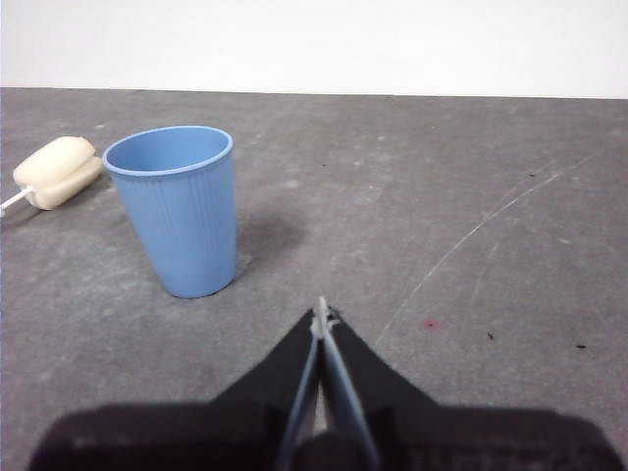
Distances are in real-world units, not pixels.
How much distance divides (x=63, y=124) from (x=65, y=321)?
1.580 ft

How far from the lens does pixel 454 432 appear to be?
0.178 ft

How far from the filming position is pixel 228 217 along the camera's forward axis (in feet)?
0.94

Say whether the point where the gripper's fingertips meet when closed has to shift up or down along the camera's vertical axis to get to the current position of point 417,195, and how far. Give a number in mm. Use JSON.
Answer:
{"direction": "up", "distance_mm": 65}

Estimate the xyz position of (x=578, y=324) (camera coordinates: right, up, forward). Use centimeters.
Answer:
(16.7, -5.9, 28.9)

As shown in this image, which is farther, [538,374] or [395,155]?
[395,155]

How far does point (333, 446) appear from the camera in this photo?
75 millimetres

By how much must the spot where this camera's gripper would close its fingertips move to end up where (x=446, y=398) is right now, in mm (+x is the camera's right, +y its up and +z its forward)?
(70, -66, 115)

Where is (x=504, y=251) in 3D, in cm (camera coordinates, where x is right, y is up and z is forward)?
(14.8, -1.4, 35.8)

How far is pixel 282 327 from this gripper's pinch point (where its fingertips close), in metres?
0.17

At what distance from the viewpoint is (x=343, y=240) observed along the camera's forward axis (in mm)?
385

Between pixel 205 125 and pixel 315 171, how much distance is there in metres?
0.24

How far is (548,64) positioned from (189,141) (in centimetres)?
58.1

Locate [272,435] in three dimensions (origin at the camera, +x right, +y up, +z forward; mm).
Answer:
(-7, -28, 62)

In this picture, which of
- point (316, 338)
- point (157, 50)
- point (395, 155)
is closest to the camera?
point (316, 338)

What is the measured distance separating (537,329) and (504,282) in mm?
48

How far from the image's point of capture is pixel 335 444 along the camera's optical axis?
0.08m

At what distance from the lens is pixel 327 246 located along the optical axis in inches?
14.85

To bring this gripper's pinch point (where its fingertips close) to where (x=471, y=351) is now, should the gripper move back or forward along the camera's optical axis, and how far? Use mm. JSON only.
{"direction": "forward", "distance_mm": 141}

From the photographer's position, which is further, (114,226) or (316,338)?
(114,226)

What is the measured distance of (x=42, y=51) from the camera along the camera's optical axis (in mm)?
851

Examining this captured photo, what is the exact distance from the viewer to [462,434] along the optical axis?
0.178 ft

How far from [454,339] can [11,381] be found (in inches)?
10.91

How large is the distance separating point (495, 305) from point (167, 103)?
64.6 cm

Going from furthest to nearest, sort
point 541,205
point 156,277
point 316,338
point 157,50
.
point 157,50, point 541,205, point 156,277, point 316,338

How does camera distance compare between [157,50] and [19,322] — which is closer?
[19,322]

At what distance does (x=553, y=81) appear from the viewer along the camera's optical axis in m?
0.67
